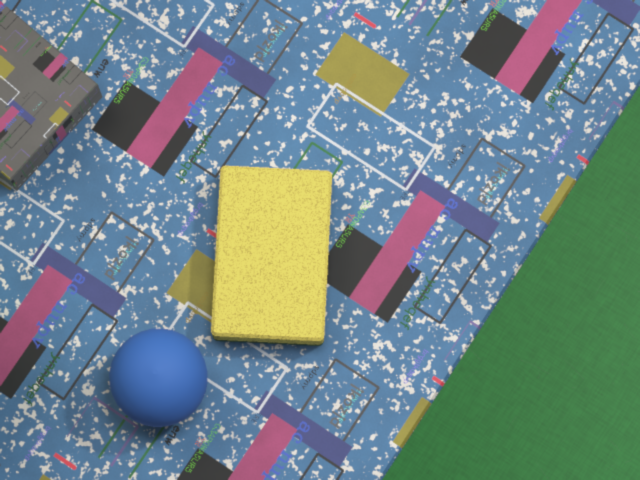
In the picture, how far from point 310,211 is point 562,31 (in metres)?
0.216

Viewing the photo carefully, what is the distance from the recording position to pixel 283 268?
1450 millimetres

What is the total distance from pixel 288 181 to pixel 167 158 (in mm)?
88

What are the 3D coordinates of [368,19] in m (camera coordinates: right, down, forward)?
(0.033, -0.149, 1.508)

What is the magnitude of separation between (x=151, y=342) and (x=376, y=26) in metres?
0.272

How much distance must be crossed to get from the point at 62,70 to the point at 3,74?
39 mm

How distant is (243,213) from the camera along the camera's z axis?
1.456 meters

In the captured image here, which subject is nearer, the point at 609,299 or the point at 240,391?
the point at 240,391

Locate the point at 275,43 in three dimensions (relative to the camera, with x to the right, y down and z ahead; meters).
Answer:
(-0.030, -0.133, 1.505)

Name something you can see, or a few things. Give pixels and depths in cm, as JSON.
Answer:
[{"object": "sponge", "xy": [271, 256], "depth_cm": 145.1}]

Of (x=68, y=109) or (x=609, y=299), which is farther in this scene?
(x=609, y=299)

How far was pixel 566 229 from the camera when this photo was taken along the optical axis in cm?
225.7

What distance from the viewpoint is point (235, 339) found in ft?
4.775

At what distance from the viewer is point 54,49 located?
4.811ft

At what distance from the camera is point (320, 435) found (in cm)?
145.8

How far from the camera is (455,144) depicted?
1.493 meters

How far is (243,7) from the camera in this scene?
59.43 inches
